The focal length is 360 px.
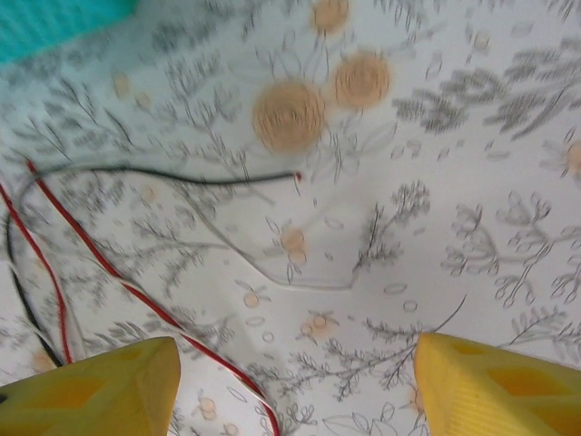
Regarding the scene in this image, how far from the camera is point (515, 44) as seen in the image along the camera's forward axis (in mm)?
159

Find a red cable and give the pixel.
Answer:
[109, 268]

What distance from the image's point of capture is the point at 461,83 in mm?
165

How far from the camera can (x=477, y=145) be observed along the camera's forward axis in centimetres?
16.6

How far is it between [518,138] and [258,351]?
6.78 inches

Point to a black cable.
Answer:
[198, 182]

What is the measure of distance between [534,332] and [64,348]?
280 mm

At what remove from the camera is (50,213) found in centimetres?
23.3

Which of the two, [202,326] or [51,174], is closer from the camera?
[202,326]

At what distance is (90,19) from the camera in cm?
19.3

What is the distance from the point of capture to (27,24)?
17.9 cm

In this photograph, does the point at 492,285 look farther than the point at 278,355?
No

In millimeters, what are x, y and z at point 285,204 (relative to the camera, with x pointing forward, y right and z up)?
(191, -4, 7)

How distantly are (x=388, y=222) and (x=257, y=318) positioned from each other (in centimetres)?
9.0

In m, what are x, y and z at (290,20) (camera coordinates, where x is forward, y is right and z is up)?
(0.183, -0.001, 0.103)

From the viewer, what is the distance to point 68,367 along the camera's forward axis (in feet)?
0.24

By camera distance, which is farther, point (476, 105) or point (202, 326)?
point (202, 326)

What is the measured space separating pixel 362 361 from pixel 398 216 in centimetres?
7.9

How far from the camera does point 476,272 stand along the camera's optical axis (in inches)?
6.69
